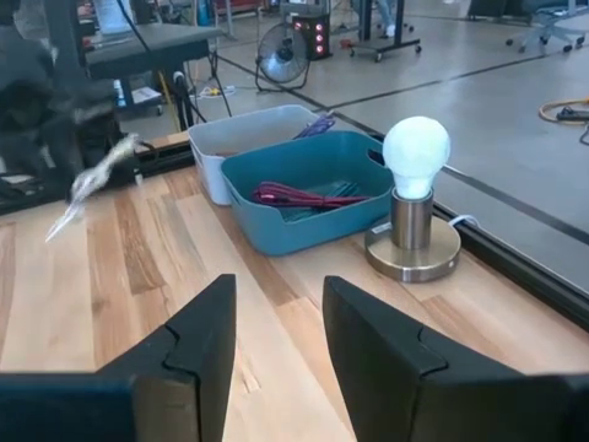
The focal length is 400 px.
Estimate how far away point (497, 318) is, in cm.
35.6
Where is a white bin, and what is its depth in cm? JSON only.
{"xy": [246, 133], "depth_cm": 65.6}
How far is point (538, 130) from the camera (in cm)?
264.2
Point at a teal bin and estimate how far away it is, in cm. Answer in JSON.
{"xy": [322, 161], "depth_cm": 55.9}
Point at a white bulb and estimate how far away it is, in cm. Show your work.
Pixel: (417, 145)
Edges: (416, 117), (416, 199)
Size in pixels = 199 − 117 = 82 px
Real size ≈ 7.7 cm
Depth = focal length × real size / size in pixels = 400 × 7.7 / 82 = 37.6 cm
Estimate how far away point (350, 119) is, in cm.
311.7
